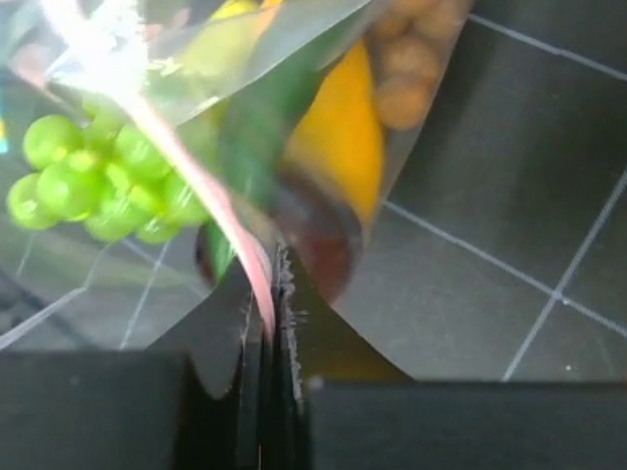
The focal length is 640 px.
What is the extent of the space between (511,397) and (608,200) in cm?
30.9

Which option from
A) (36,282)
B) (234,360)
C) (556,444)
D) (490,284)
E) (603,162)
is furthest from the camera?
(36,282)

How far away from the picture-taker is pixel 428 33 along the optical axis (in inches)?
12.48

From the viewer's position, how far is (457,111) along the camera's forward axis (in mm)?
335

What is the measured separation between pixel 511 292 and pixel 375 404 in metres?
0.311

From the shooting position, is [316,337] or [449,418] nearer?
[449,418]

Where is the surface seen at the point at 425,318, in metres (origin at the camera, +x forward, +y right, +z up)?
(0.352, 0.060, -0.044)

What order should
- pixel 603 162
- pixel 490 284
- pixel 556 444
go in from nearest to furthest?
pixel 556 444, pixel 603 162, pixel 490 284

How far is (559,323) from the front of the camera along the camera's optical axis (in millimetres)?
327

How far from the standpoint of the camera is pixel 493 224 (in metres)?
0.334

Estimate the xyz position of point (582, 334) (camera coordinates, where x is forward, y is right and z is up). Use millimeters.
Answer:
(324, 132, -48)

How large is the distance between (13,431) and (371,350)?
0.056 m

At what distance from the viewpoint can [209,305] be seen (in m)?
0.100

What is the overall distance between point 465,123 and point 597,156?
0.213 ft

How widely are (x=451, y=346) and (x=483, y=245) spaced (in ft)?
0.187

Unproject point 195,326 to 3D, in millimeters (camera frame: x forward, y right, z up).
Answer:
(91, -17, -13)

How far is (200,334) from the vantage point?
8.8 cm

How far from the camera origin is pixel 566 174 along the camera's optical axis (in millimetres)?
318

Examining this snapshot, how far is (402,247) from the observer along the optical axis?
0.353m

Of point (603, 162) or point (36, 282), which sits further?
point (36, 282)

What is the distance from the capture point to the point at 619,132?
30.8 cm

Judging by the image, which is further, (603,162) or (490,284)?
(490,284)

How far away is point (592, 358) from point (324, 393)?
1.043 ft
